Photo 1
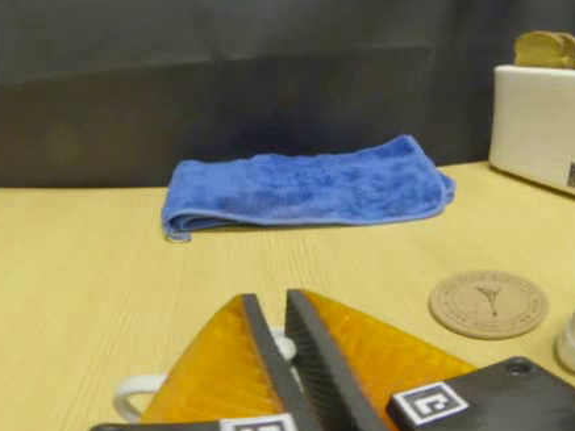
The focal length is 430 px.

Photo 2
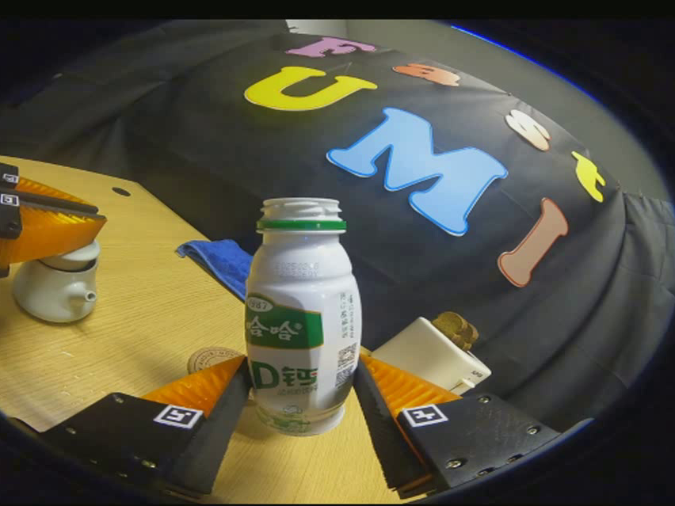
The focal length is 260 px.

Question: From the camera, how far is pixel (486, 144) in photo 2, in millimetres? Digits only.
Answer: 534

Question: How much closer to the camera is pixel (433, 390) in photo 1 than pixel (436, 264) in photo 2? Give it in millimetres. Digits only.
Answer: 446

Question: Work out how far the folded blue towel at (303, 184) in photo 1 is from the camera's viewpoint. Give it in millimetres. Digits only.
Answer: 515

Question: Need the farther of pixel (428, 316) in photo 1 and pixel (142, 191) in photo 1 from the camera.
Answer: pixel (142, 191) in photo 1

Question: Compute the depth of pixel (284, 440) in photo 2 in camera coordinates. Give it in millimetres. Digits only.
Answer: 154

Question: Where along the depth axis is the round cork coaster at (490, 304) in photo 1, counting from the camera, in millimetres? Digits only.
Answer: 292

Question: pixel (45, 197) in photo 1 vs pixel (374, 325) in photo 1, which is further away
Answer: pixel (45, 197) in photo 1

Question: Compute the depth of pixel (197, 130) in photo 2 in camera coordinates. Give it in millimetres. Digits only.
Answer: 638

